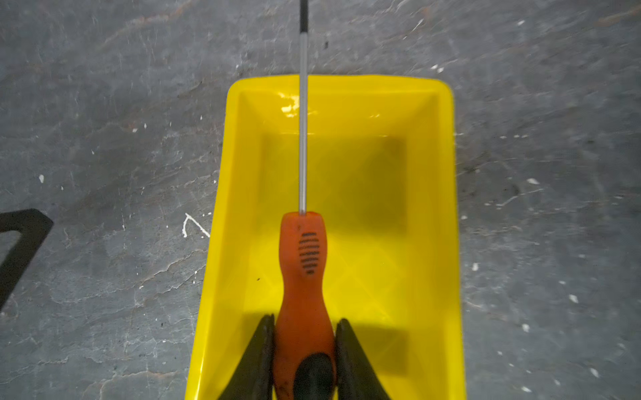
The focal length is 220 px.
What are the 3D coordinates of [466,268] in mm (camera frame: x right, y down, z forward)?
(152, 64, 218)

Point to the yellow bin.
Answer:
(239,214)

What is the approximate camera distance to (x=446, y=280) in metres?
0.15

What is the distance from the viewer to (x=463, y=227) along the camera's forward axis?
22.5cm

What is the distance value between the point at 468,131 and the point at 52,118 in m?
0.50

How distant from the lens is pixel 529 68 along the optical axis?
249 mm

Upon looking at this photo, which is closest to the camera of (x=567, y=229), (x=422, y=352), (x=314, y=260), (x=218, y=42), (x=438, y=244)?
(x=314, y=260)

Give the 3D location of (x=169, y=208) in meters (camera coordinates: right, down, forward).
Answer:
(-0.158, 0.011, 0.253)

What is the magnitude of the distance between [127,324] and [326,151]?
0.27 m

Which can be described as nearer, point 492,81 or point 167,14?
point 492,81

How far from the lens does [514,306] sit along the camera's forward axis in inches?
8.25

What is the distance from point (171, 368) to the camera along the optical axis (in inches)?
8.84

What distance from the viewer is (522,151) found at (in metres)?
0.23

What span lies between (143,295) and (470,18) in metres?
0.47

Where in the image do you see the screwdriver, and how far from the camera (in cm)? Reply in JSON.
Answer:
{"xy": [303, 270], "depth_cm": 8.3}

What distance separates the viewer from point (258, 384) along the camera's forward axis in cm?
6.1

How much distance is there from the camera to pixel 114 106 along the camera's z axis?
280 mm

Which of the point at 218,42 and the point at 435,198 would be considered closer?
the point at 435,198

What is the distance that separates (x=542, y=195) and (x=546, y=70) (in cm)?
13.4
